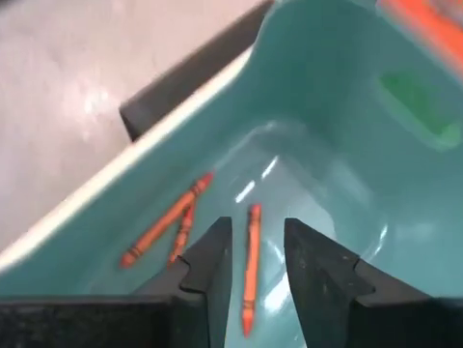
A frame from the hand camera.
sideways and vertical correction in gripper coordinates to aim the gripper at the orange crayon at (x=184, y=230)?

Go 0.044 meters left and 0.059 meters down.

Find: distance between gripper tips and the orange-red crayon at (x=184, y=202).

Looks like 0.128 meters.

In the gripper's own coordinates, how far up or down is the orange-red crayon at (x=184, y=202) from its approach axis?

You'd move 0.041 meters down.

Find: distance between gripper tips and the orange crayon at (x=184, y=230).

Looks like 0.127 meters.

